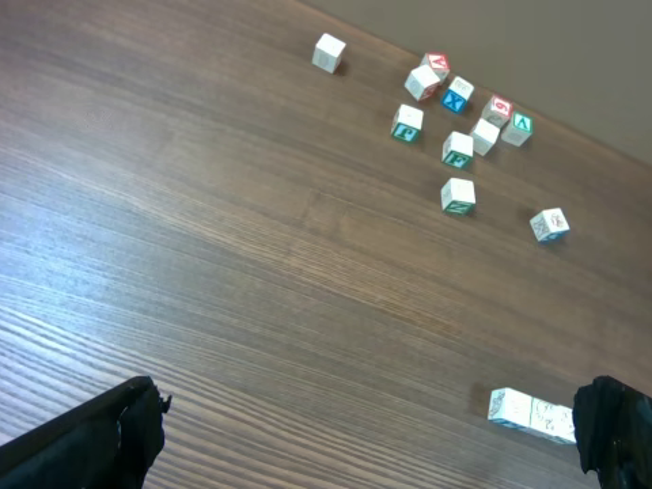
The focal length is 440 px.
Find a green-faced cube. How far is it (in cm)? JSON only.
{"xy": [458, 190], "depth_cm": 52.2}
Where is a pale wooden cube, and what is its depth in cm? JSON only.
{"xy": [485, 133], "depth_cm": 57.6}
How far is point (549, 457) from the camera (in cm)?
45.1
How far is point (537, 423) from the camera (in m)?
0.433
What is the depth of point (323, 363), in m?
0.421
